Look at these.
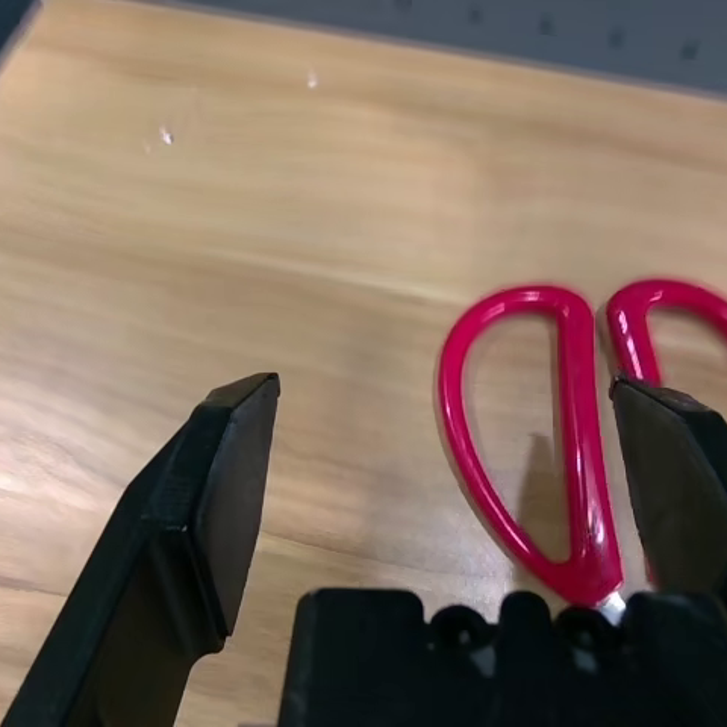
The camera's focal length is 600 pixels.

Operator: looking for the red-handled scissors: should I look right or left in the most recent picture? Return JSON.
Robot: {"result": "right"}
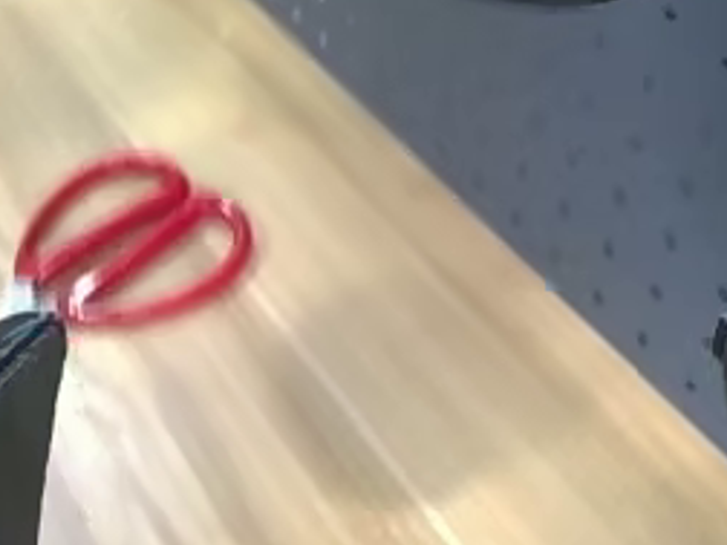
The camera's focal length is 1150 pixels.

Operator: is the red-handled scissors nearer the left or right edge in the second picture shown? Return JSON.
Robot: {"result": "left"}
